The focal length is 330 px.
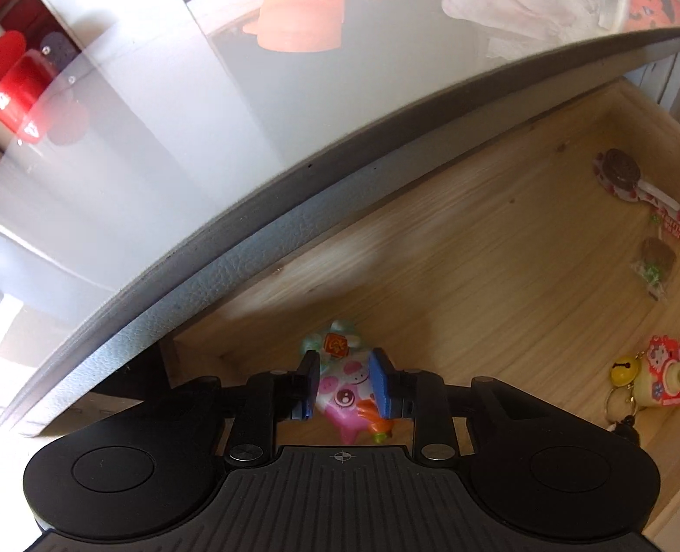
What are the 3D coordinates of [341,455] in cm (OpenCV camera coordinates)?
(0.0, 3.6, 5.8)

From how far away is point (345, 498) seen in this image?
0.05m

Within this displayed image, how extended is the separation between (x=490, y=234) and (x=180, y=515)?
0.23 m

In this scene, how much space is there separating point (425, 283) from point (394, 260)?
2.6 centimetres

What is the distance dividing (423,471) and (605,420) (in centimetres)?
20.0

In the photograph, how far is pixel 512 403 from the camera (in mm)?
75

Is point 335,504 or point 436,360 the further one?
point 436,360

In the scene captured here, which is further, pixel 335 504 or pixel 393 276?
pixel 393 276

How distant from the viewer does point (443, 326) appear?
20.3 cm

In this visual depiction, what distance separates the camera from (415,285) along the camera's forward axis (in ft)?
0.70

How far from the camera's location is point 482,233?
0.21 meters

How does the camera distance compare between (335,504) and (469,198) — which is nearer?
(335,504)

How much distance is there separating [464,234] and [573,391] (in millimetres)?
135

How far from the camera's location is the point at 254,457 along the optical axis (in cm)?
5.8

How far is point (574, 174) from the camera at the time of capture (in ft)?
0.67

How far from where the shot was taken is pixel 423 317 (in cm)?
20.7

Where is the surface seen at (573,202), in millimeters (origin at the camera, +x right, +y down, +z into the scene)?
(181, -58, 198)
